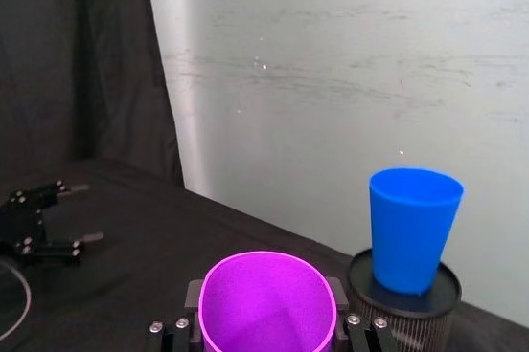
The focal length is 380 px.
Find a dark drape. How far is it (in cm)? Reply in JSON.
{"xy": [48, 75], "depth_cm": 78.7}
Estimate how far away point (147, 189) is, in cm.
70.6
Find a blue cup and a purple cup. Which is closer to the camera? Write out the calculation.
Blue cup: at (403, 208), depth ≈ 25.1 cm
Purple cup: at (267, 308), depth ≈ 17.0 cm
Depths: 17.0 < 25.1
Closer: purple cup
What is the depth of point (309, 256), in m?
0.487
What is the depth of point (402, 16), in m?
0.623
